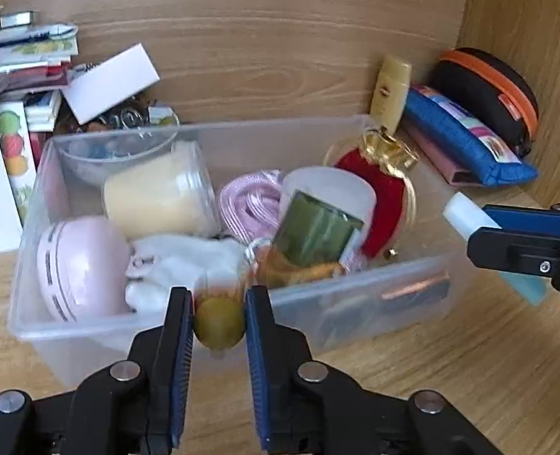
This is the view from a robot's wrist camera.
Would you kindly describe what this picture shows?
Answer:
A black gripper holds a small olive-coloured round object in front of a translucent plastic bin full of assorted items on a wooden surface.
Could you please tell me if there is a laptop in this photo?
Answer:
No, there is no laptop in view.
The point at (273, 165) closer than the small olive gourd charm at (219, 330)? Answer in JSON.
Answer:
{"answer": false}
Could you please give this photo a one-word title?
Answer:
Clutter
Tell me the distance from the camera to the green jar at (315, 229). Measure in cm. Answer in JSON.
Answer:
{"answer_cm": 18.6}
